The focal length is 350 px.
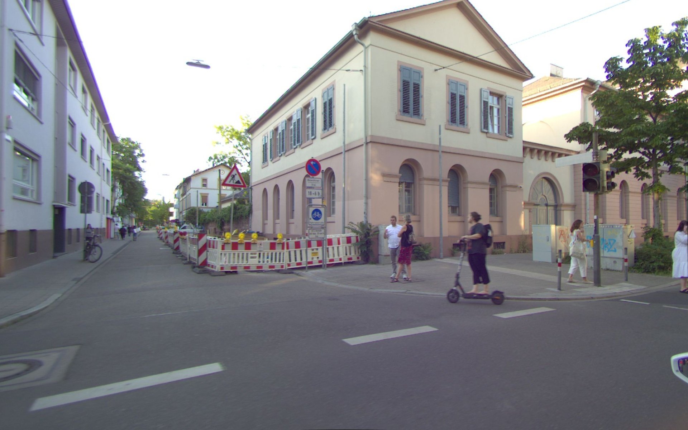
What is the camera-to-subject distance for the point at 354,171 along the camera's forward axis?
14.0 metres

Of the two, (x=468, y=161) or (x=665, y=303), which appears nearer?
(x=665, y=303)

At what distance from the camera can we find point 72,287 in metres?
8.37

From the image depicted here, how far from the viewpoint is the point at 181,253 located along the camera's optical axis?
16.2m

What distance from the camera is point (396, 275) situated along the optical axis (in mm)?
9554

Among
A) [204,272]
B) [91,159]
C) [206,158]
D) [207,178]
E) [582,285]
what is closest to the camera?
[582,285]

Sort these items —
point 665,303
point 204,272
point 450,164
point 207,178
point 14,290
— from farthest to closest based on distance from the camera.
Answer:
point 207,178 → point 450,164 → point 204,272 → point 14,290 → point 665,303

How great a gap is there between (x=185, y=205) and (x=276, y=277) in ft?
236

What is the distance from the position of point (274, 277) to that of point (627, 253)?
11.8 metres

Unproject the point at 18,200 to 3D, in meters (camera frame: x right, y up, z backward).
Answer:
(-11.01, 0.55, -11.85)

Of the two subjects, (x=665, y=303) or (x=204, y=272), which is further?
(x=204, y=272)

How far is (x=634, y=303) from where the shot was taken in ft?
22.6

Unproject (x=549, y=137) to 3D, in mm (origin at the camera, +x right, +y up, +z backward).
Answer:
(12787, 4850, -22203)

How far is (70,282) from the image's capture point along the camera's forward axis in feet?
29.3

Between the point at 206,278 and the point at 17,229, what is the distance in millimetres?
7509

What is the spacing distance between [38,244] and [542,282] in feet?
58.5

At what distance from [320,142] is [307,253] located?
6.51 metres

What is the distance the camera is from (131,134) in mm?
60639

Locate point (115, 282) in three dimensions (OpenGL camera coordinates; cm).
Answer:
(-584, -157, -893)

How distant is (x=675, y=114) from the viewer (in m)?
11.4

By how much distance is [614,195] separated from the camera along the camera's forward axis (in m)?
22.8

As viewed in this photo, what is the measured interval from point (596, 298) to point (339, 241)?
7.76m

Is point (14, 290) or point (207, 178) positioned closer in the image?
point (14, 290)
